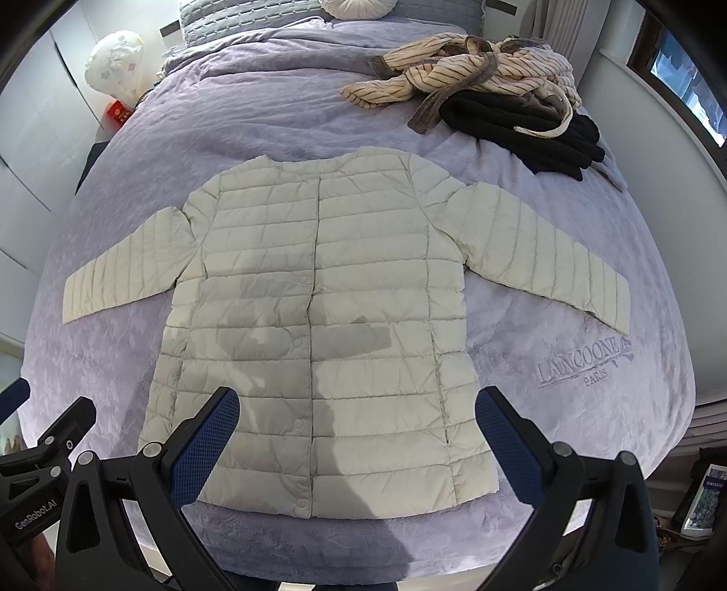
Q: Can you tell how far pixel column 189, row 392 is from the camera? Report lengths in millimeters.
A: 283 mm.
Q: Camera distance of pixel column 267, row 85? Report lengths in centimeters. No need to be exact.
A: 63 cm.
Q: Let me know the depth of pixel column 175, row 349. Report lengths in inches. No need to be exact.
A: 12 in.
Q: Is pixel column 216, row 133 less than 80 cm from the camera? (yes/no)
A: Yes.
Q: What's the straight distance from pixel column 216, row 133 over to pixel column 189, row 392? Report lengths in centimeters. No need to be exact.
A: 55 cm.
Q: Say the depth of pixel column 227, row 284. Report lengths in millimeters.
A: 346 mm.
